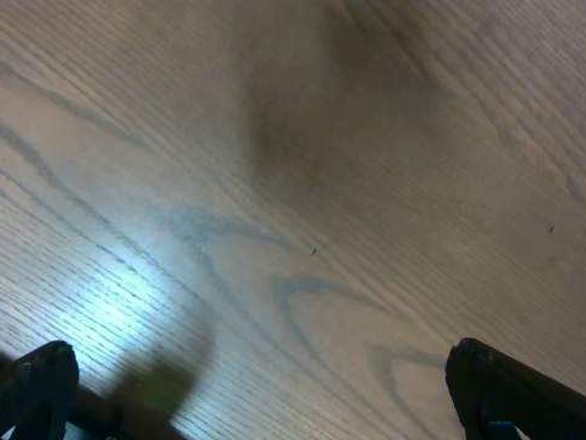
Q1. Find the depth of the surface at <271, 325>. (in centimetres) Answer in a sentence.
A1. It's roughly 33.7cm from the lens.

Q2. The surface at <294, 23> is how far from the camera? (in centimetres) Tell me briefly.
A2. Maybe 32.4cm.

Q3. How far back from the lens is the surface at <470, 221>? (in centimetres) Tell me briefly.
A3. Close to 36.4cm.

